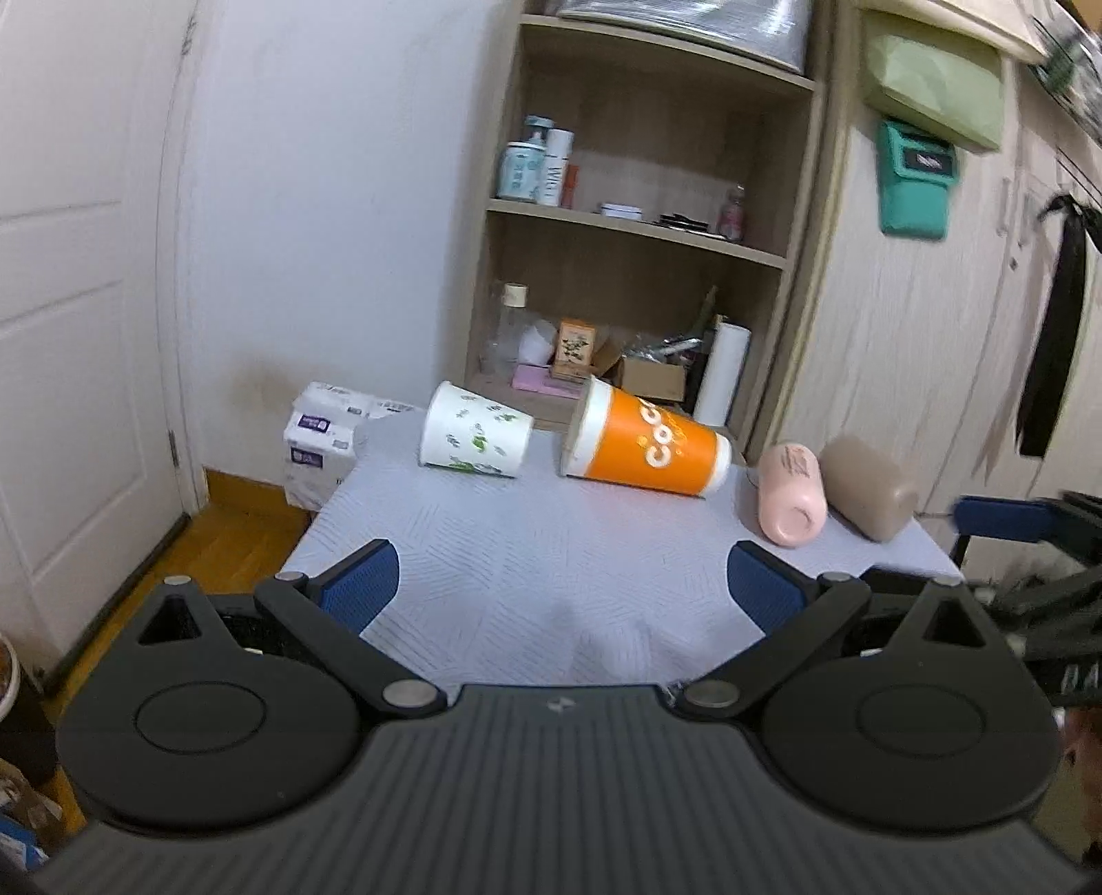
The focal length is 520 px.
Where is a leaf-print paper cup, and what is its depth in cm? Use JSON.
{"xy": [472, 433], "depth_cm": 39.5}
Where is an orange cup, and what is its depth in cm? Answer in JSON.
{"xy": [621, 439], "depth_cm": 41.2}
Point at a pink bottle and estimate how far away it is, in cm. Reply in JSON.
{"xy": [790, 482], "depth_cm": 39.1}
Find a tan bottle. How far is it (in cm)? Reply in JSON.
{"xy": [866, 486], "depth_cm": 42.3}
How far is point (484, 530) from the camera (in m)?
0.358
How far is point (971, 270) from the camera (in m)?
0.611
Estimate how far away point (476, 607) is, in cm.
28.5
